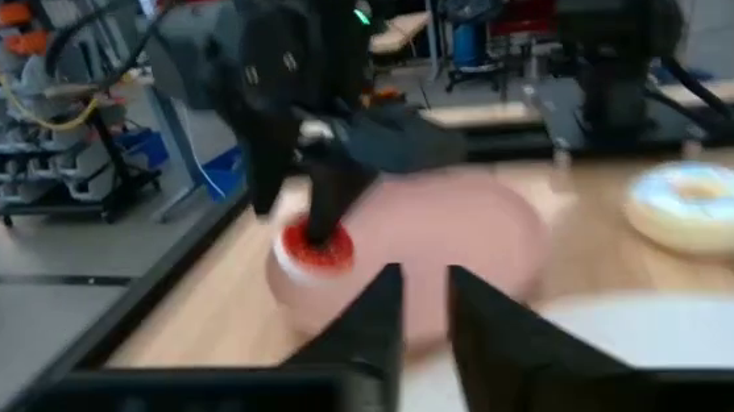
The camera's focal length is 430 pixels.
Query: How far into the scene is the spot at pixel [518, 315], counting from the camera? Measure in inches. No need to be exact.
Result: Depth: 3 inches.
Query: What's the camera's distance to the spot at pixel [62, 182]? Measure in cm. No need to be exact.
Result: The spot at pixel [62, 182] sits about 262 centimetres away.
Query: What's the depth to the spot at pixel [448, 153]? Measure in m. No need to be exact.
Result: 0.20 metres, roughly.
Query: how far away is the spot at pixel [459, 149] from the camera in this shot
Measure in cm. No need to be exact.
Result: 20 centimetres or so.
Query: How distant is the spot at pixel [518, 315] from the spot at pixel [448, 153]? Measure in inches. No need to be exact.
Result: Roughly 5 inches.
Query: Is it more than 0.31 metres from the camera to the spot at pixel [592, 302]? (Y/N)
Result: N.
